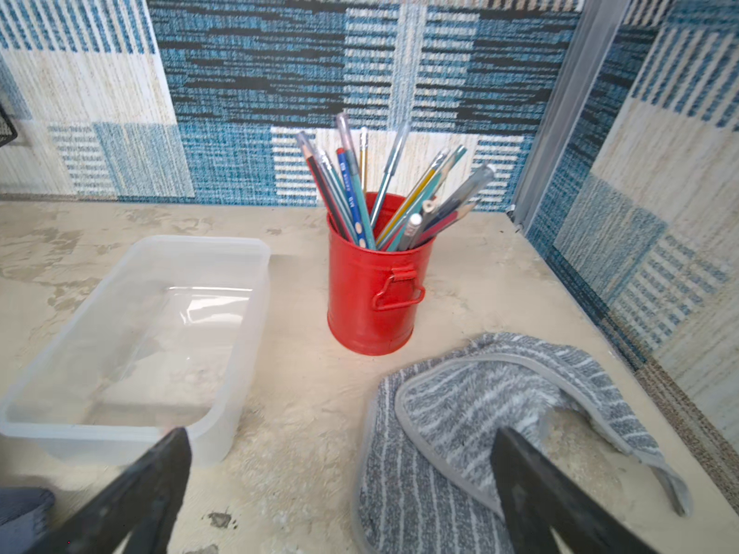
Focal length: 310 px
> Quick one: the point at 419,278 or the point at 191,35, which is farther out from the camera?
point at 191,35
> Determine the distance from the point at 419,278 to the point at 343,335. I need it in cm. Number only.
9.2
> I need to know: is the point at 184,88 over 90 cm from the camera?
No.
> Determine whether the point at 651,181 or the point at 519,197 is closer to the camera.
point at 651,181
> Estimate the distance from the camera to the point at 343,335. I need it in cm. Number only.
30.0
